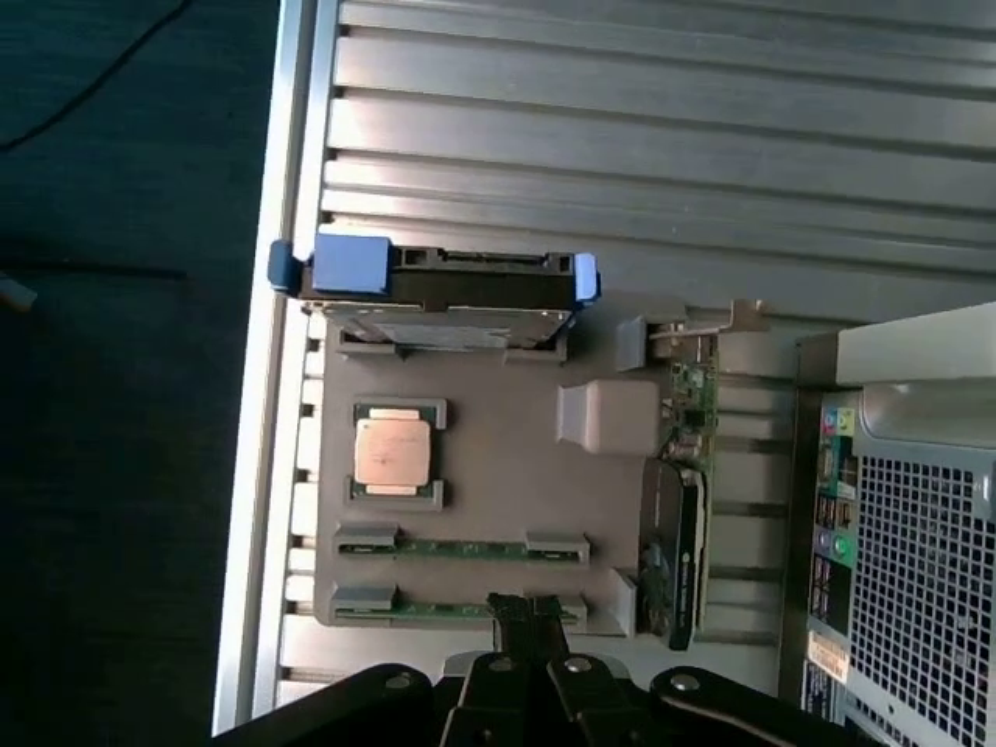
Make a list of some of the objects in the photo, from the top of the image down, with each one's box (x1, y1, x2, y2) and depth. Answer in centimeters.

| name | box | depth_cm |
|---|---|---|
| gray plastic tray | [314, 294, 675, 635] | 36.6 |
| CPU processor | [345, 397, 447, 510] | 35.1 |
| green RAM stick | [338, 537, 582, 563] | 35.4 |
| green RAM stick | [336, 601, 577, 622] | 35.0 |

